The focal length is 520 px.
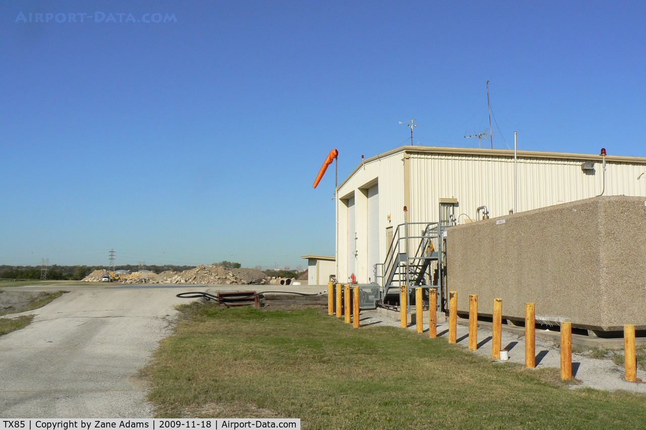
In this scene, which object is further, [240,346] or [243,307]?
[243,307]

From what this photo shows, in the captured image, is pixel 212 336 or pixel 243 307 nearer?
pixel 212 336

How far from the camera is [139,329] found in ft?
45.9

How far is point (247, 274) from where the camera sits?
142ft

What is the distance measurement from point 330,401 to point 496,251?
295 inches

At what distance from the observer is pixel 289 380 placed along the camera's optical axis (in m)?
7.71

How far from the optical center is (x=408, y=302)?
14.7 metres

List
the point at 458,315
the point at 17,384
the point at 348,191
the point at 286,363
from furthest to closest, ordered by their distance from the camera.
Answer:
the point at 348,191 > the point at 458,315 > the point at 286,363 > the point at 17,384

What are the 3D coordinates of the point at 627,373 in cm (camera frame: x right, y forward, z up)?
(456, 771, -238)

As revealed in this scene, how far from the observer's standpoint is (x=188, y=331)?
552 inches

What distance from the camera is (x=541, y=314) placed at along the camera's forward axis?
34.7 ft

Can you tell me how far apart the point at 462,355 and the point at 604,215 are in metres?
3.66

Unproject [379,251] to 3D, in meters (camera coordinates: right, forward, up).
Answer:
(2.43, 22.09, -1.56)

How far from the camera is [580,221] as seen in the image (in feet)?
31.5

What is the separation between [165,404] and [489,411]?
378cm

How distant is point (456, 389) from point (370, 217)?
1736 centimetres

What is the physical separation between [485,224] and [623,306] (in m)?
4.47

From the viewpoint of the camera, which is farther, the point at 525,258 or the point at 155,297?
the point at 155,297

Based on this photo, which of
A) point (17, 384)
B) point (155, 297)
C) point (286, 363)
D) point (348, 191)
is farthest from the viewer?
point (348, 191)

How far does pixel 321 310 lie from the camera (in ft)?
62.9

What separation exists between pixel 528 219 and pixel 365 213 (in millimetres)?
13989

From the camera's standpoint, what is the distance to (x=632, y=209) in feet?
29.8

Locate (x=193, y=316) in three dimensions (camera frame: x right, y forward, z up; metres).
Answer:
(-4.28, 16.98, -3.36)
